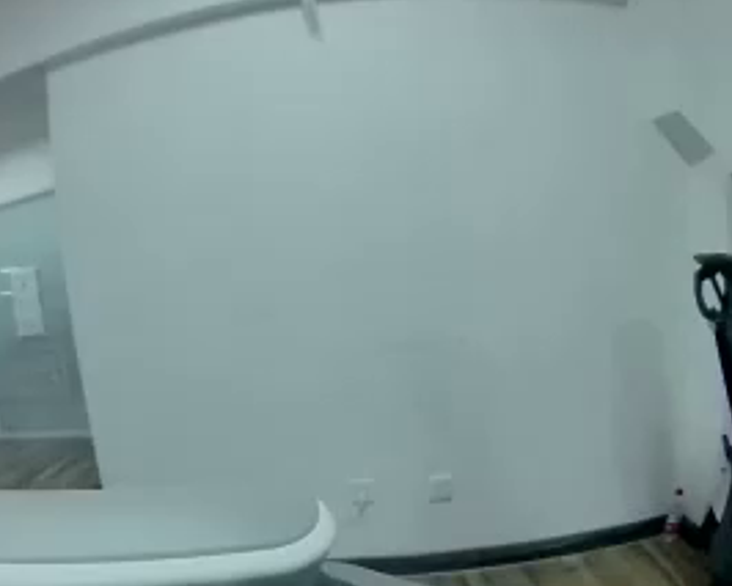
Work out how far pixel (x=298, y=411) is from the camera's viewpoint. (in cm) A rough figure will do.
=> 138 cm
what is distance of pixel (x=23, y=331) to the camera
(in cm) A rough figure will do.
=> 301 cm
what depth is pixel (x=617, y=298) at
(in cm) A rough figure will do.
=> 153 cm
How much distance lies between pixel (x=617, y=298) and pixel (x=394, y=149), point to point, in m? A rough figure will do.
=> 0.95 m
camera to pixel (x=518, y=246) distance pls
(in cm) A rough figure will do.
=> 147 cm
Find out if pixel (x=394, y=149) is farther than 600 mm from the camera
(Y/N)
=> Y
